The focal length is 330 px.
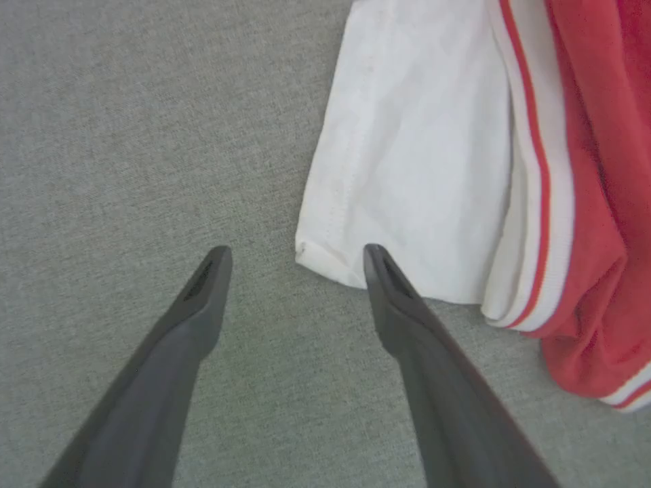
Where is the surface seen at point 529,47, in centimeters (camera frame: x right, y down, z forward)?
(8.1, -7.8, 13.5)

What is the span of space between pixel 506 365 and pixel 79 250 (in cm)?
18.3

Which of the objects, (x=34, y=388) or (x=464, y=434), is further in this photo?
(x=34, y=388)

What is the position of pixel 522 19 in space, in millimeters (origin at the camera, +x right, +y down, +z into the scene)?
(80, -92, 138)

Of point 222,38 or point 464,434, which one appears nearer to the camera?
point 464,434

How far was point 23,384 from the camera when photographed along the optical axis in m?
0.130

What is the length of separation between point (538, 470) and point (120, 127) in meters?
0.169

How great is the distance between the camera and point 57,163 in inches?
5.19

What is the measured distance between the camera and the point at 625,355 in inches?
5.32

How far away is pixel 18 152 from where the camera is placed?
13.2 centimetres

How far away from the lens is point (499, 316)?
13.1 cm

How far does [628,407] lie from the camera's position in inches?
5.47

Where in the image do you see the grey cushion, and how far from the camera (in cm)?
(22,149), 13.2 cm

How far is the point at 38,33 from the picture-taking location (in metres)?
0.136

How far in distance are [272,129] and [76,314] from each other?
0.381ft

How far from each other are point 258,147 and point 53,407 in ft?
0.476

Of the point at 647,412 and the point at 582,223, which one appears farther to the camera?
the point at 647,412

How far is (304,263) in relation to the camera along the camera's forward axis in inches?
5.14

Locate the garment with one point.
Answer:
(631, 170)
